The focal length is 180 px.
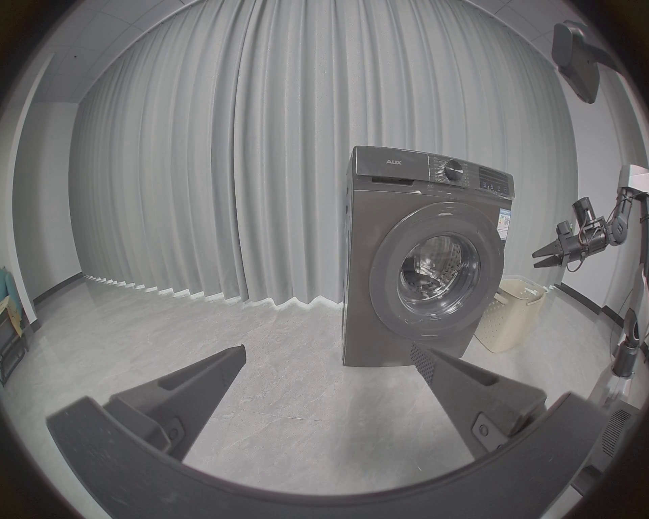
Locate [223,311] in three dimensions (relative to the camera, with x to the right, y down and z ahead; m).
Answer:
(-0.677, 0.359, 1.072)

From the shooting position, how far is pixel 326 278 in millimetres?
1131

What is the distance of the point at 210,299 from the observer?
3.960ft

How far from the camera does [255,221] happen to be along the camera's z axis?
1037 mm

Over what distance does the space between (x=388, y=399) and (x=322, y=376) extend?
0.28 m

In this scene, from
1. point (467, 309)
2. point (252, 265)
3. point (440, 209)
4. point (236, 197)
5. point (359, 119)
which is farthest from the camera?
point (252, 265)

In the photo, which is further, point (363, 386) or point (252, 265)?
point (252, 265)

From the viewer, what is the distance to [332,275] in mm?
1105

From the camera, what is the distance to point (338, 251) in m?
1.03

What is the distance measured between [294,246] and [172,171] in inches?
40.56

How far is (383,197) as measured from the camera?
458 mm

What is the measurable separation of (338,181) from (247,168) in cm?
54.0

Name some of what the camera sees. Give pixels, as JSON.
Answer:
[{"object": "machine", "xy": [425, 260]}]

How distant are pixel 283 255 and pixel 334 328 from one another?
0.54 m

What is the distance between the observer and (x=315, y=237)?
1.07 metres

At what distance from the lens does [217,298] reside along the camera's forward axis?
1.21 metres

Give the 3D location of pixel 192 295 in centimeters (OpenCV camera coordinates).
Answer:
(-107.9, 30.1, 123.1)

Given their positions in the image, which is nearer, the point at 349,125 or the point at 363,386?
the point at 363,386
